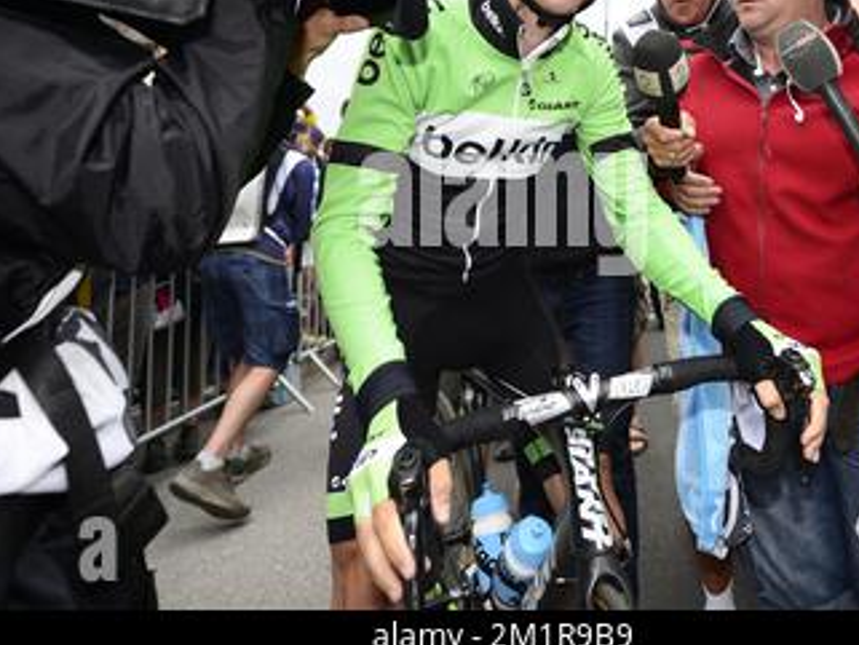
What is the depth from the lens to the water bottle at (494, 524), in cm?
198.5
